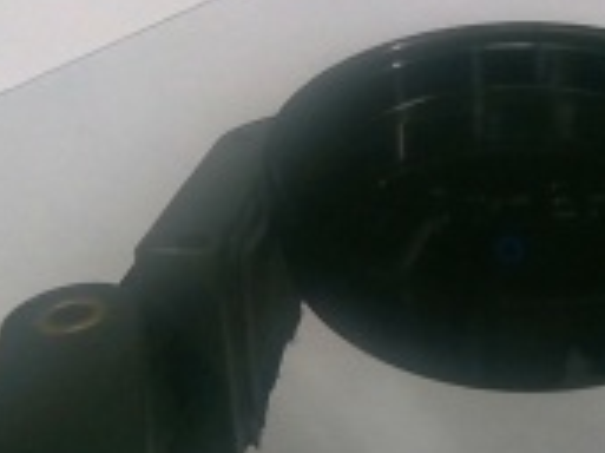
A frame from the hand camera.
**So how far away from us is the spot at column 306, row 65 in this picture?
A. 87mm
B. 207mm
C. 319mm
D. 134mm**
B

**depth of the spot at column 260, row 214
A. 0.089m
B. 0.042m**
A

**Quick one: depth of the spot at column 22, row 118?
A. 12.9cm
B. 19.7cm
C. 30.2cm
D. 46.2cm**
B

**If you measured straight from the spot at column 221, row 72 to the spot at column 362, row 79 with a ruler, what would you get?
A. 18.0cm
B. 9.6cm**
B

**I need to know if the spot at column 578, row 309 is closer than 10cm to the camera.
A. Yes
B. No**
A

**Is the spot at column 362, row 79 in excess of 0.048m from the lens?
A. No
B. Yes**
B

